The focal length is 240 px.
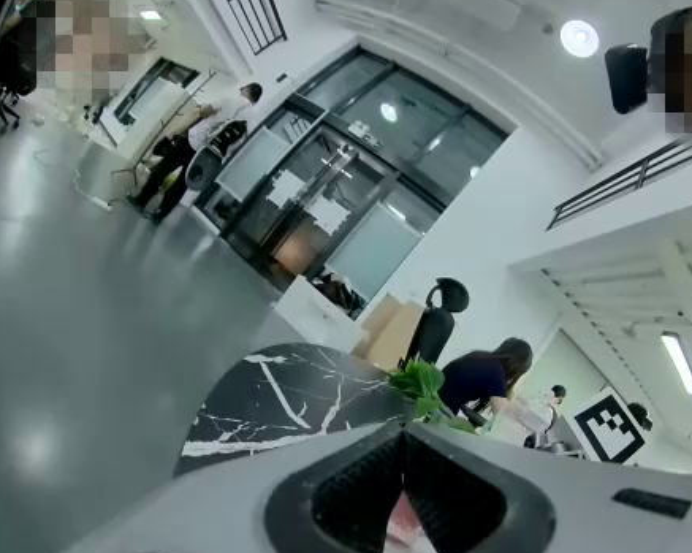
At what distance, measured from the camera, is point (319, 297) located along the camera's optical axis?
2.753 metres

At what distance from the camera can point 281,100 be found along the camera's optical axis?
382.8 cm

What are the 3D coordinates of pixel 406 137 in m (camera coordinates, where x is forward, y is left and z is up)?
(3.565, -0.876, 2.278)

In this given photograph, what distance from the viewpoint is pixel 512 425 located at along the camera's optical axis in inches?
11.89

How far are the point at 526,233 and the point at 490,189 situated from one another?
82.0 centimetres

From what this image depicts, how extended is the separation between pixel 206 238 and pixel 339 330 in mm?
2301

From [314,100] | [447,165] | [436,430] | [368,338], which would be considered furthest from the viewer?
[314,100]

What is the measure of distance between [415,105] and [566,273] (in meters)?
3.597

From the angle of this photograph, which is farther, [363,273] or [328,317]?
[363,273]

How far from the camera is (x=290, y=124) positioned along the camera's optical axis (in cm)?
396.0

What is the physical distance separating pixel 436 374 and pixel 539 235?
3179mm

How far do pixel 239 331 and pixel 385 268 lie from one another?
212.7 centimetres

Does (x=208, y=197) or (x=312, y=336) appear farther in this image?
(x=208, y=197)

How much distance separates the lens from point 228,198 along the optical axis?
3.922m

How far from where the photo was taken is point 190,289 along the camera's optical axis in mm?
1894

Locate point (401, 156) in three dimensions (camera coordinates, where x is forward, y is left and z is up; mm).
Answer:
(3525, -794, 1901)

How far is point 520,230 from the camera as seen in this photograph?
2762mm

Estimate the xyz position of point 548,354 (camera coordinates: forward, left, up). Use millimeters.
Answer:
(2510, -2852, -1065)

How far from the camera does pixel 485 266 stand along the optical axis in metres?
2.823

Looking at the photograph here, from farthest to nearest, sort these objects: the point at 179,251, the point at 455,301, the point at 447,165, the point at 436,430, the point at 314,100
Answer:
the point at 314,100, the point at 447,165, the point at 179,251, the point at 455,301, the point at 436,430

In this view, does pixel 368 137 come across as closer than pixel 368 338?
No

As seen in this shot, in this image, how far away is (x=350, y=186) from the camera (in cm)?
365.2

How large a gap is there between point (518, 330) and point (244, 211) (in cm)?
451.2
